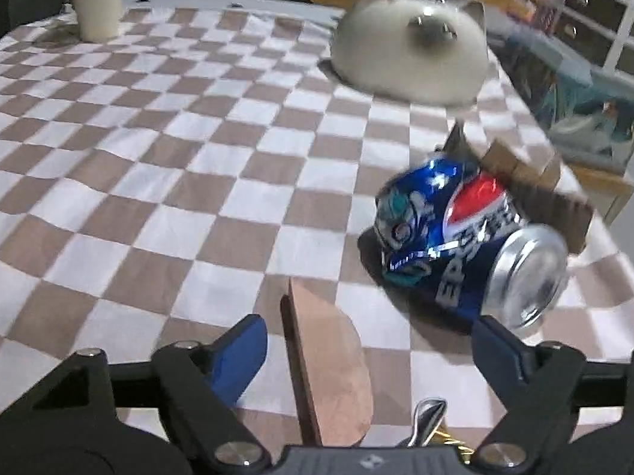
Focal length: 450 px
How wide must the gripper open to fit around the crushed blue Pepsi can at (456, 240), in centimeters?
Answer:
Probably around 11.1 cm.
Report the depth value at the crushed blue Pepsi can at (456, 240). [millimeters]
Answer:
Approximately 216 mm.
